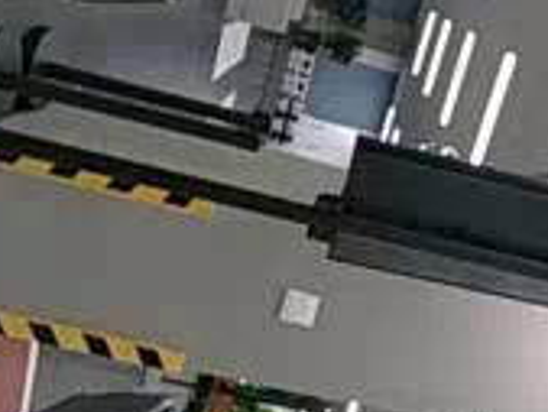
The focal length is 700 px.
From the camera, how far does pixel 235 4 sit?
21.825 feet

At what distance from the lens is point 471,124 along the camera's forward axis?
7.110 metres

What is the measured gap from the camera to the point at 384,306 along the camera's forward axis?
2.513m

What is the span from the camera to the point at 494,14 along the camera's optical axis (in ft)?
24.204

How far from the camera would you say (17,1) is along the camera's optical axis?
253.7 cm

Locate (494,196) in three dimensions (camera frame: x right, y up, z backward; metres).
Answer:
(0.559, 0.025, -1.719)

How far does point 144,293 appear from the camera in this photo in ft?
8.501

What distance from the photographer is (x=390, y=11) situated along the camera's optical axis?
1148.2cm

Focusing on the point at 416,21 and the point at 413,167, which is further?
the point at 416,21

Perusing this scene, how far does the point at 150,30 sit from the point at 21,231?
1962 millimetres

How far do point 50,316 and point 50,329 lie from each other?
0.055 m

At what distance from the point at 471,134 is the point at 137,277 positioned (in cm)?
515.9

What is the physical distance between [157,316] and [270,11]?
5028 mm

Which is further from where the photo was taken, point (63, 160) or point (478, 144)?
point (478, 144)

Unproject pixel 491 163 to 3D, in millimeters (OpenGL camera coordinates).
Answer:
(1927, 377, -6020)

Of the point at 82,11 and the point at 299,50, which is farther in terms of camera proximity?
the point at 299,50

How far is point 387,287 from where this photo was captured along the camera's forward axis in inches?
98.07

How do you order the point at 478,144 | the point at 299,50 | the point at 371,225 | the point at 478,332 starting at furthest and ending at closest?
the point at 299,50 → the point at 478,144 → the point at 478,332 → the point at 371,225

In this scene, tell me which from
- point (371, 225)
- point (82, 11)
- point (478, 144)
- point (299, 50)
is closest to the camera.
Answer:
point (371, 225)

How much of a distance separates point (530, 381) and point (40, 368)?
2508 millimetres

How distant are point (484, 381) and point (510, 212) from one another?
1.081 metres

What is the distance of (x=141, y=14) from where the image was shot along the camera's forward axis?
12.891 feet

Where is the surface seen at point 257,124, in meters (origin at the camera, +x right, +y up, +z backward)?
(-0.045, 0.295, -2.625)
